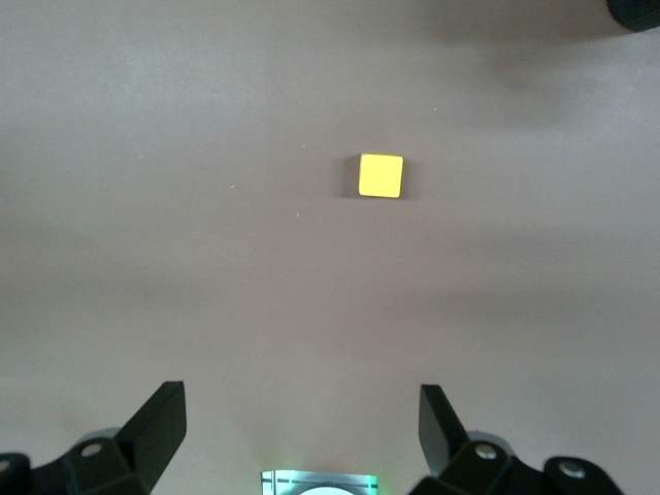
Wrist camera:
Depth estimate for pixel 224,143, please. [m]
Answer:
0.53m
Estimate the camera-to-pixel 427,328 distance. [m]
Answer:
0.59m
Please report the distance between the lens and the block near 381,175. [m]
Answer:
0.49m
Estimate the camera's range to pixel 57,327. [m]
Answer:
0.61m
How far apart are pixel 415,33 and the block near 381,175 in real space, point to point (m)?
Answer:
0.18m
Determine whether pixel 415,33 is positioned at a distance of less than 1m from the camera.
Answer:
Yes
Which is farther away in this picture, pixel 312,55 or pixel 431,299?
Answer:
Pixel 431,299
